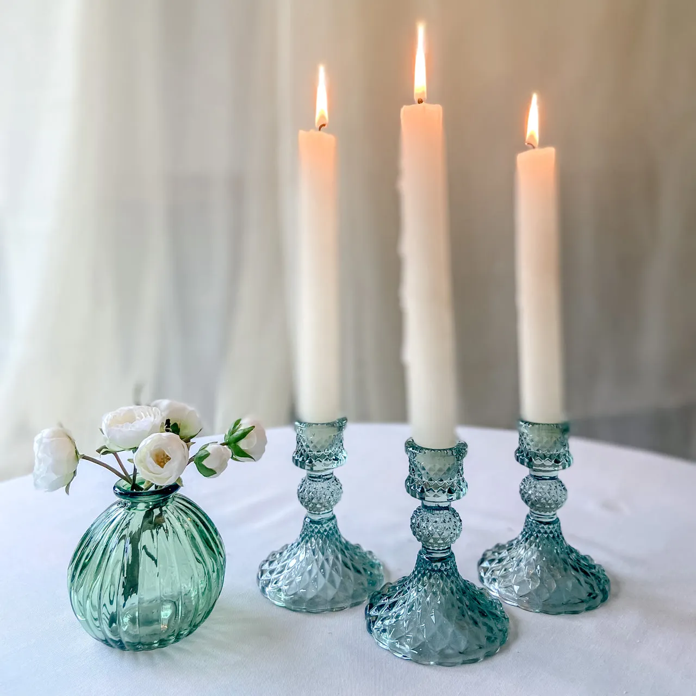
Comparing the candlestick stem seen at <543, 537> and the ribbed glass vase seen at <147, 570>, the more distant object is the candlestick stem.
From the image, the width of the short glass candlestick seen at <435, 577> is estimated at 63 mm.
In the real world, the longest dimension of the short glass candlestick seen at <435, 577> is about 108 mm.
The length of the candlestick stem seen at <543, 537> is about 107 mm.
